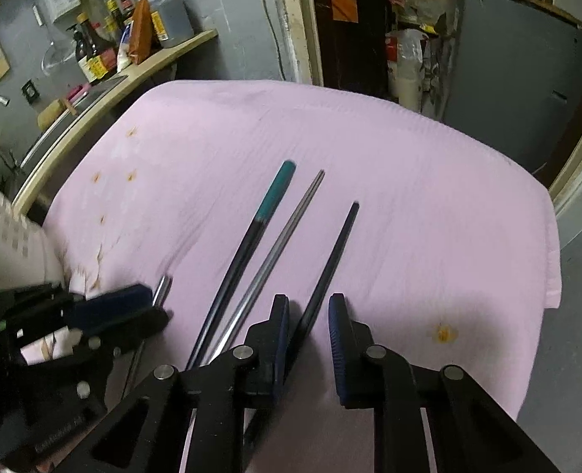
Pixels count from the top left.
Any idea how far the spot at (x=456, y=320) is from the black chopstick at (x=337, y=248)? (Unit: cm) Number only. 7.4
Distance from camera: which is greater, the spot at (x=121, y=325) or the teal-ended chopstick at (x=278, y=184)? teal-ended chopstick at (x=278, y=184)
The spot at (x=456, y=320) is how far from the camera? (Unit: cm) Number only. 10.4
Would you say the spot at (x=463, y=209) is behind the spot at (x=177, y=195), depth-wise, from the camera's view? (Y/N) N
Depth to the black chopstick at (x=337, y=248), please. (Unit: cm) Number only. 13.5
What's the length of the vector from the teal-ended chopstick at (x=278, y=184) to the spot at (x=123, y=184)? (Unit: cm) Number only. 15.3
